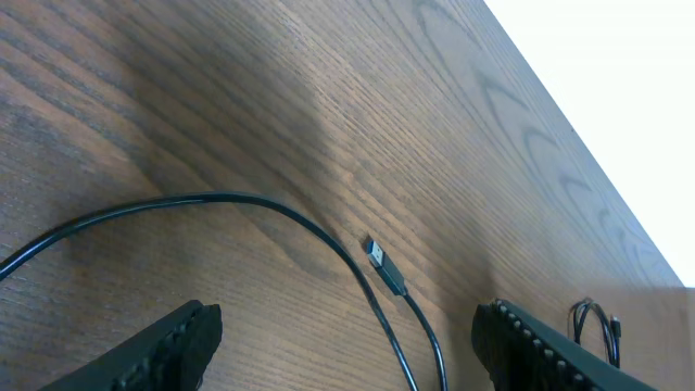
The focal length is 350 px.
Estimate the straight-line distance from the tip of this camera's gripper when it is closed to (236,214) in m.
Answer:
0.11

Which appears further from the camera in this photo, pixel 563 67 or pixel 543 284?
pixel 563 67

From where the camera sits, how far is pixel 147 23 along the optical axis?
166 mm

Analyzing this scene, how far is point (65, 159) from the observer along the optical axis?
0.14 m

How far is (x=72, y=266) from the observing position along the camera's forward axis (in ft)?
0.45

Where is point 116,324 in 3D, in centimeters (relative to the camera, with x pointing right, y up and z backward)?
(-9.6, -5.2, -14.3)

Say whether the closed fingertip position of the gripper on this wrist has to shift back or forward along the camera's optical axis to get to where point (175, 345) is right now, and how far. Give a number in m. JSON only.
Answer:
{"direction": "back", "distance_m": 0.021}

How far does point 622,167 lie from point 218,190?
0.64 meters

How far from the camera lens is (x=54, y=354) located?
130 mm

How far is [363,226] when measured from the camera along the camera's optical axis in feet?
0.77

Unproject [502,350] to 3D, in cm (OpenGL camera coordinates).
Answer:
(3.6, -3.7, -8.4)

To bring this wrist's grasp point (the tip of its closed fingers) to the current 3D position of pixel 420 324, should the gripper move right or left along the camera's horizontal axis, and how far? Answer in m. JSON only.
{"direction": "right", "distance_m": 0.052}

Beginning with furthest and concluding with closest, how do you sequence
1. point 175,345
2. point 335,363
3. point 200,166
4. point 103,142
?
point 335,363 > point 200,166 > point 103,142 > point 175,345

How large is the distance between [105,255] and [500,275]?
1.019ft

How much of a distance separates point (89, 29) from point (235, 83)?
0.07m

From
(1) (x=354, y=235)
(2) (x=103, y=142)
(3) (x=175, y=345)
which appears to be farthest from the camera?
(1) (x=354, y=235)

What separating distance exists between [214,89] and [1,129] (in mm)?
85

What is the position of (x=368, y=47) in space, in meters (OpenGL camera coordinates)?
(0.013, 0.110, -0.261)

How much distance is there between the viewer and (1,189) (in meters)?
0.13

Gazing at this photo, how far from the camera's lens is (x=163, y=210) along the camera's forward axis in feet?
0.52

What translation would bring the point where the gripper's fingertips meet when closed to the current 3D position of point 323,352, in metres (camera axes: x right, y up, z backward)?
(-0.015, -0.056, -0.106)

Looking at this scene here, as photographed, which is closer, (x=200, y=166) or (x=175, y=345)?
(x=175, y=345)

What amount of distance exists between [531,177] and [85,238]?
1.345ft

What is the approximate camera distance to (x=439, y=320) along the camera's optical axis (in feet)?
0.88

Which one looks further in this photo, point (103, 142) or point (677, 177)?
point (677, 177)

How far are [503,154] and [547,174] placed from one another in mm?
107

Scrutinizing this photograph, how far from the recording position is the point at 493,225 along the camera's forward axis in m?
0.34
